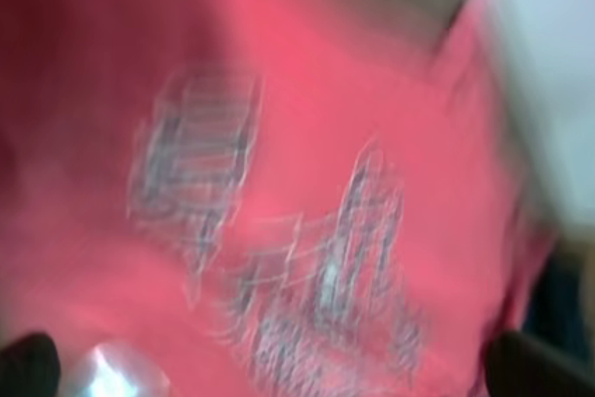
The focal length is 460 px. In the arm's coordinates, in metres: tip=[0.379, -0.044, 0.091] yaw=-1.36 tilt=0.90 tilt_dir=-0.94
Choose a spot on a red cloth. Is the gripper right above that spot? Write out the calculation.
Red cloth: pixel (24, 51)
Going straight down, the gripper lands at: (54, 260)
Error right in the picture ≈ -0.006 m
Error up in the picture ≈ 0.071 m
Picture right, in the arm's axes = (cos(yaw), sin(yaw)) = (cos(-1.36), sin(-1.36)) = (0.209, -0.978)
Picture up, in the arm's axes = (-sin(yaw), cos(yaw)) = (0.978, 0.209)
Move = error right × picture right + error up × picture up = -0.006 × (0.209, -0.978) + 0.071 × (0.978, 0.209) = (0.068, 0.021) m
Target = tip + move = (0.379, -0.044) + (0.068, 0.021) = (0.447, -0.023) m
Length of the move = √(0.068² + 0.021²) = 0.071 m
Lined up (within 0.02 m)? 0.071 ≥ 0.02, so no
